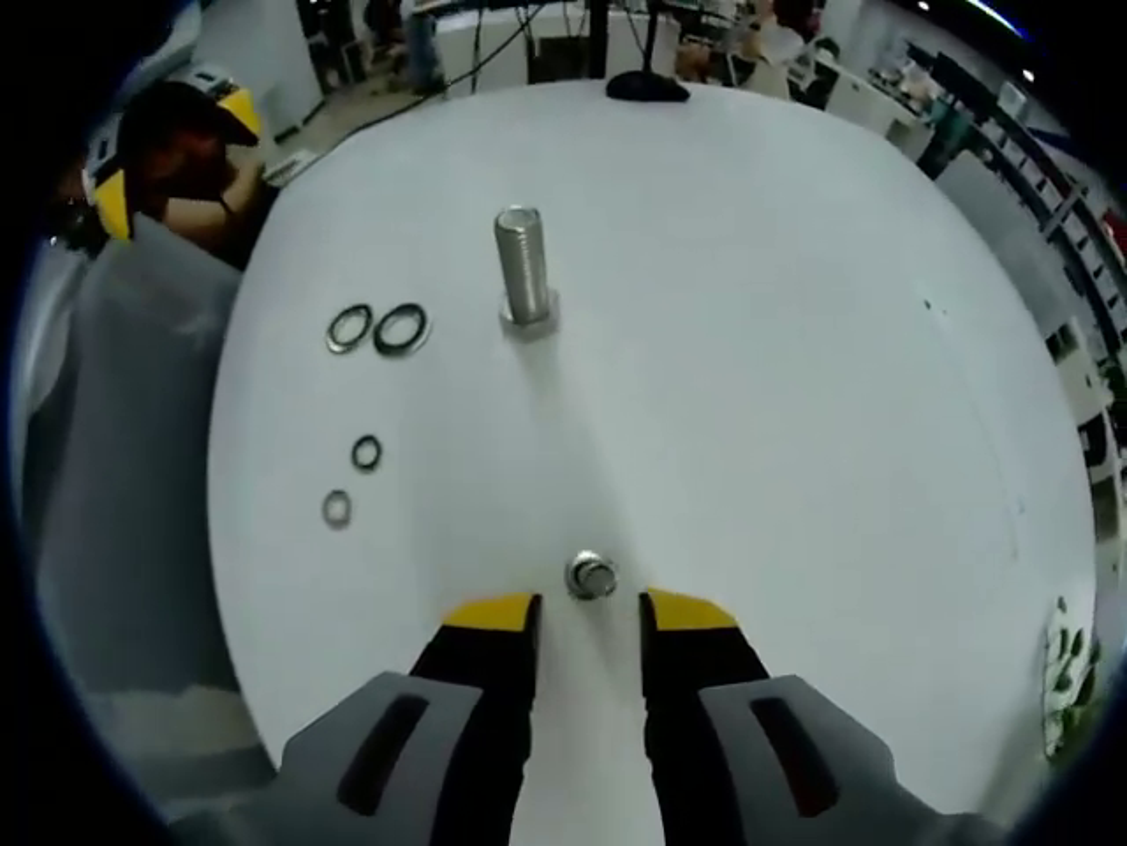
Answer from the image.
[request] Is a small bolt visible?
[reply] Yes
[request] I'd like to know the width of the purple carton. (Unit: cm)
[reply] No purple carton visible
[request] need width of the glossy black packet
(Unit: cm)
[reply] Not in frame
